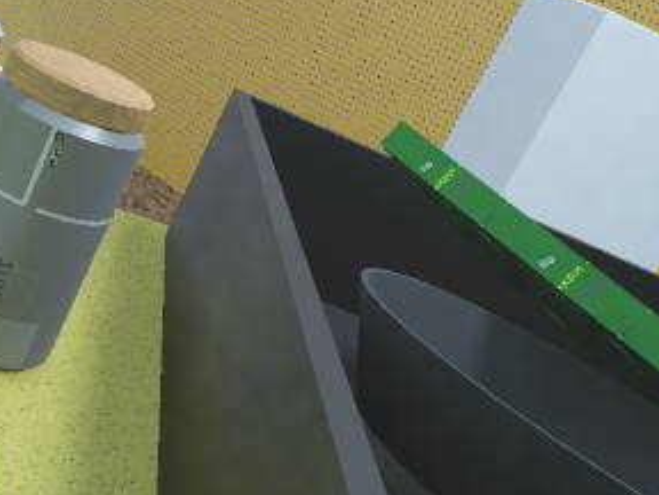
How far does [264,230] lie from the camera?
0.501 m

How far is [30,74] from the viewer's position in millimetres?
464

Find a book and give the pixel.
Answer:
(593, 303)

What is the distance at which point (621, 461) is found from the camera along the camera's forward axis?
57.3 cm

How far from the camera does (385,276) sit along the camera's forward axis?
516 mm

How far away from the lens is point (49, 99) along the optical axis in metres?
0.463
